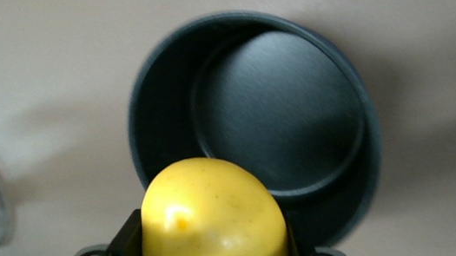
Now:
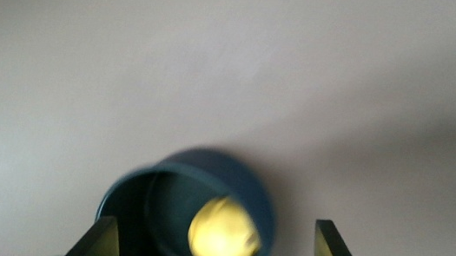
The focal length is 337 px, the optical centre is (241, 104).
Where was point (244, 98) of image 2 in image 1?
out of view
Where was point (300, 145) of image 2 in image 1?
[410, 1]
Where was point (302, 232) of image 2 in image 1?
[403, 128]
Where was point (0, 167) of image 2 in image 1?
[14, 64]
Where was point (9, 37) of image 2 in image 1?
out of view
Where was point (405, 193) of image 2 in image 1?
out of view
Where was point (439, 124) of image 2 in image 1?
out of view
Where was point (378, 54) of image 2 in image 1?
out of view
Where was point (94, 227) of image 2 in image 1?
on the gripper
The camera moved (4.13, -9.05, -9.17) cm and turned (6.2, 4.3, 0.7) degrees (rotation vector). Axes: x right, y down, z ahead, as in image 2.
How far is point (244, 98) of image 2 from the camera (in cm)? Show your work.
Match in image 1: out of view, so can't triangulate
Depth ≈ 35.7 cm
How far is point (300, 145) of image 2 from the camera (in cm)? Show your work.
Match in image 1: (410, 1)
Lens distortion: small
Corrected for the turn = (410, 1) rotated by (-6.2, -4.3, -0.7) degrees = (375, 41)
Parallax in y = 41 − 145 = -104 px
Pixels from centre = 41 − 104 = -63 px
Depth = (focal length × move down − pixels from centre × move ahead) ÷ parallax = (337 × (-9.05) − (-63) × (-9.17)) ÷ (-104) = (-3049.85 − 577.71) ÷ (-104) = -3627.56 ÷ (-104) = 34.9 cm
